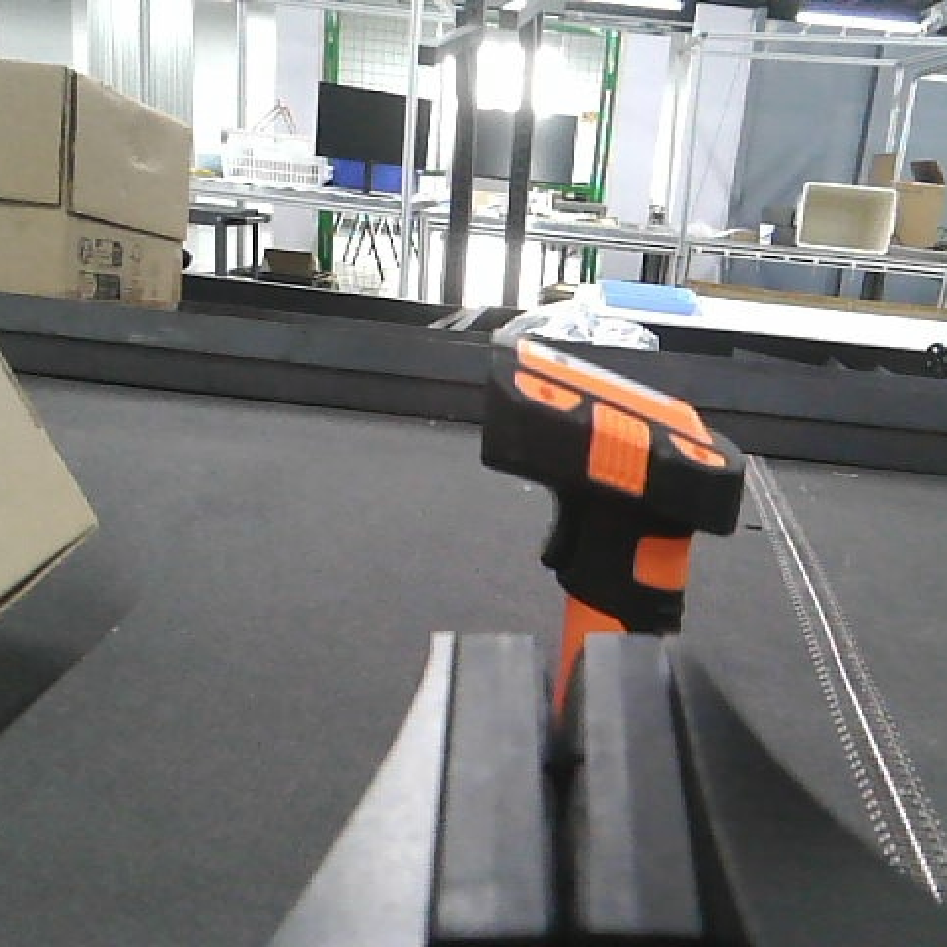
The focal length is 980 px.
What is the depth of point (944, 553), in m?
0.724
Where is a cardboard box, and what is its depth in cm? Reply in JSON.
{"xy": [38, 143], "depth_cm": 94.4}
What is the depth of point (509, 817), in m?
0.085
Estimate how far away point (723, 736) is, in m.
0.095
